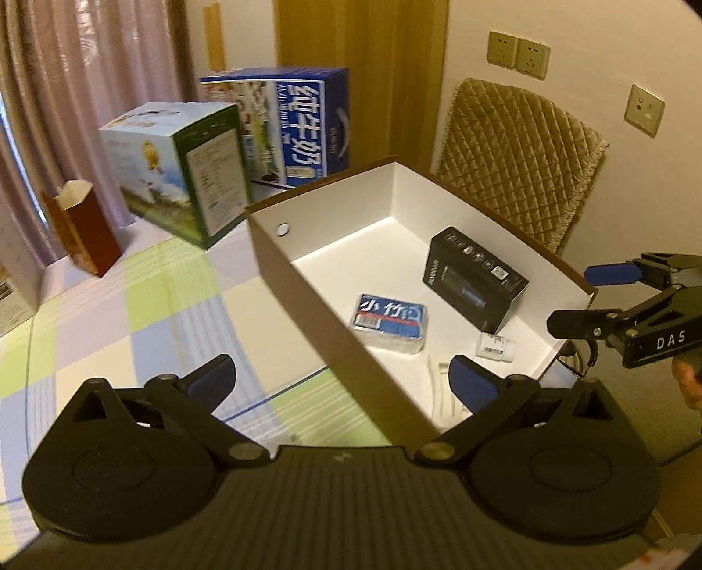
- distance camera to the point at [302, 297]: 31.2 centimetres
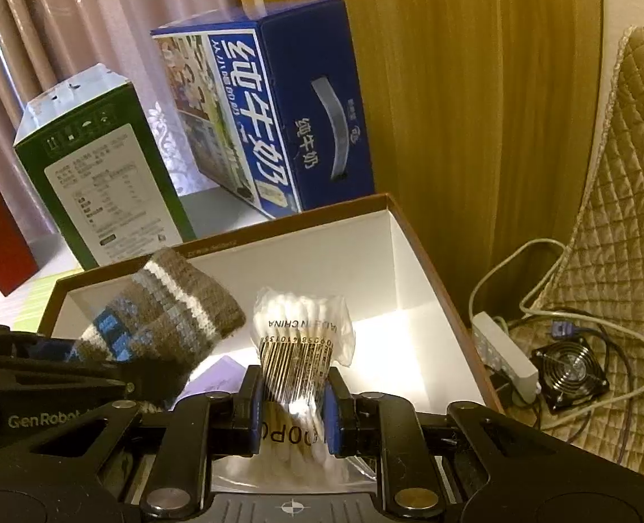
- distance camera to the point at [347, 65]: 33.8 centimetres
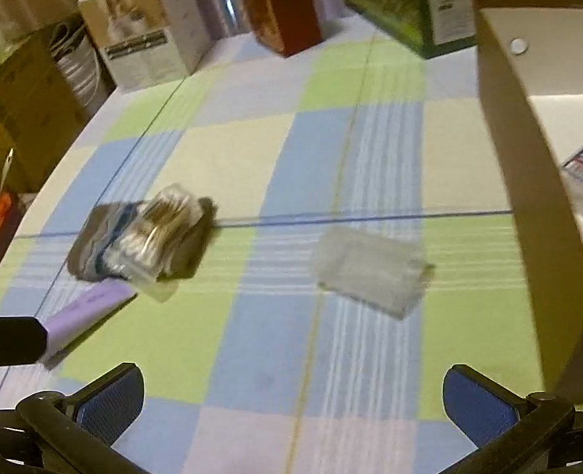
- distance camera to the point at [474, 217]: 34.8 centimetres
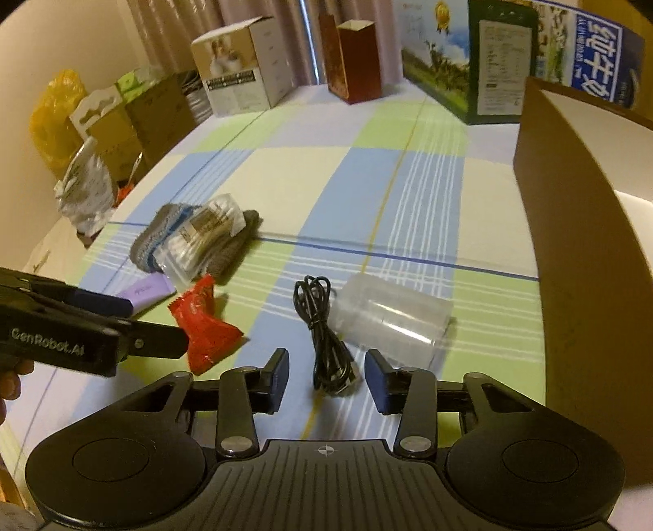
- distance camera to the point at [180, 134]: 109.5 centimetres
